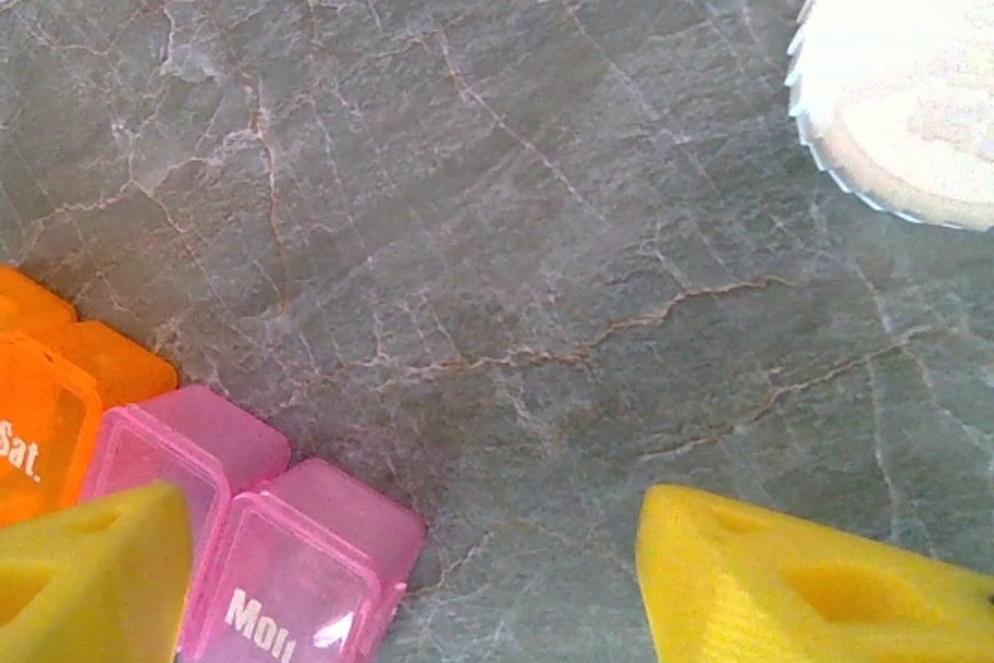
Question: Report fingertip-to-white domed cap at (889,80) range. Roughly is fine. Reply in plain English.
Answer: roughly 3 inches

